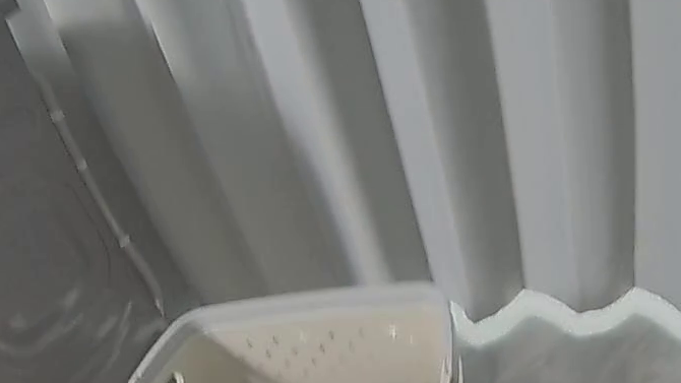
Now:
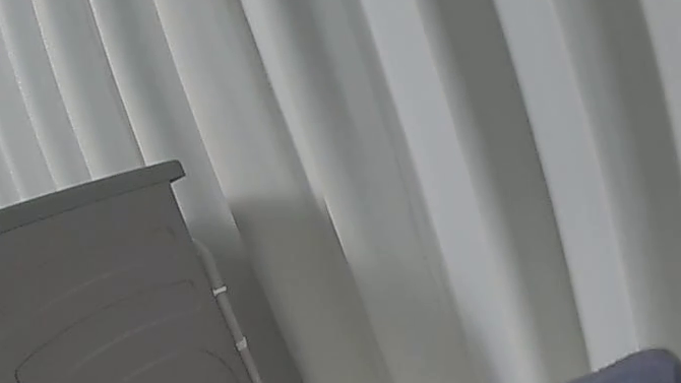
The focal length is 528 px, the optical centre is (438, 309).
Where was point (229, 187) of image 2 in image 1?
[58, 15]
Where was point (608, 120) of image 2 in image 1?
out of view
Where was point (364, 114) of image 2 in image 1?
out of view
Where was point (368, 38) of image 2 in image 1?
out of view
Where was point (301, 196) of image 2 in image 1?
[130, 22]
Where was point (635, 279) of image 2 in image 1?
[432, 89]
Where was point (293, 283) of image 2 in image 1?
[129, 106]
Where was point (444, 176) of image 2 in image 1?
out of view
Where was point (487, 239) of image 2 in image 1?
[299, 52]
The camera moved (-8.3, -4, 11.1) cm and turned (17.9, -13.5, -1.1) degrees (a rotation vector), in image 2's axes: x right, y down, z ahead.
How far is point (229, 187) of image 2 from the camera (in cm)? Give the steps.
In image 1: (58, 15)
Lens distortion: too large to triangulate
Depth by eye ≈ 88.4 cm
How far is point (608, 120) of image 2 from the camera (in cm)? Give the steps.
In image 1: out of view, so can't triangulate
Depth by eye ≈ 61.4 cm
